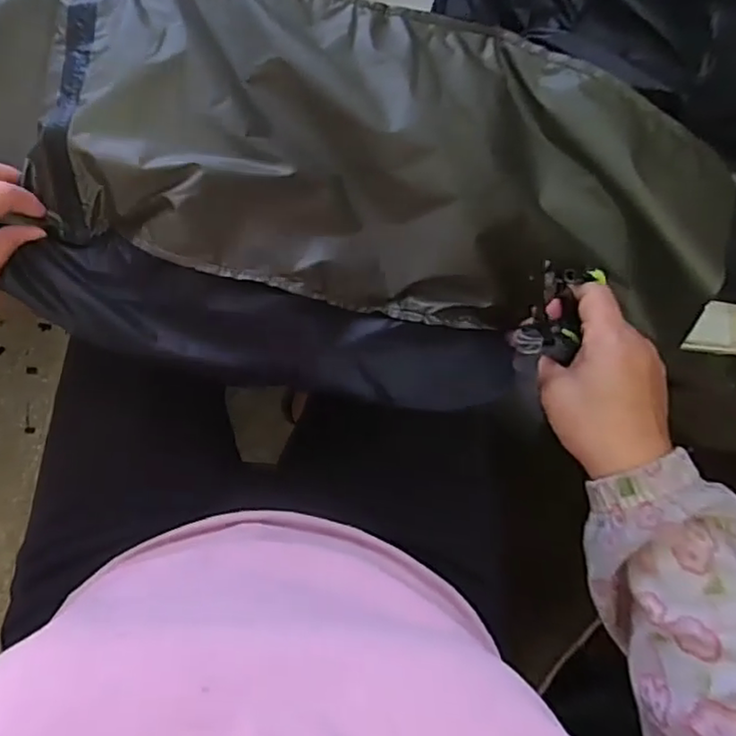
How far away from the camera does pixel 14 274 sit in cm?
39.1

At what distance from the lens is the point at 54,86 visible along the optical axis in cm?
36.0

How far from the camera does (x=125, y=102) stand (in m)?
0.358

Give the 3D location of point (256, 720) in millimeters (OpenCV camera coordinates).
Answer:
(-45, 129, 248)

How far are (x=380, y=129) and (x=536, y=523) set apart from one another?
1.269 ft

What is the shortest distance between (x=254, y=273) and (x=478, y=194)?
162 mm

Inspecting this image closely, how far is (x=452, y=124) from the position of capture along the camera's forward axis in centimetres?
40.7

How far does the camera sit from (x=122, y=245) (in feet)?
1.328

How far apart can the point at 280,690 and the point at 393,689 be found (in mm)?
45

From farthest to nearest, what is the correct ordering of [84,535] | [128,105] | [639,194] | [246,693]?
[84,535] → [639,194] → [128,105] → [246,693]

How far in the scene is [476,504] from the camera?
606mm

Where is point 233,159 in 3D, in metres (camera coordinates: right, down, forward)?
(-0.091, -0.142, 0.384)

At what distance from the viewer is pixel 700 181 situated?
42.7 centimetres

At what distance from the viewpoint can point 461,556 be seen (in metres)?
0.606

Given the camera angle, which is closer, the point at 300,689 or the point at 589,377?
the point at 300,689

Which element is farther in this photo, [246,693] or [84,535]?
[84,535]

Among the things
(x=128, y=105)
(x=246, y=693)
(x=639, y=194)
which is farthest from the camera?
(x=639, y=194)

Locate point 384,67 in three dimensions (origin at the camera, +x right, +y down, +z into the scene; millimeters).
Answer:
(10, -208, 397)

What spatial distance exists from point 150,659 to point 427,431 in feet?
1.254

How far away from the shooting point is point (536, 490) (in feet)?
1.985

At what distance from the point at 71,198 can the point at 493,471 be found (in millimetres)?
435

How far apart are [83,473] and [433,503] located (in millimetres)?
322

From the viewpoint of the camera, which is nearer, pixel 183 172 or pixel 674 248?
pixel 183 172
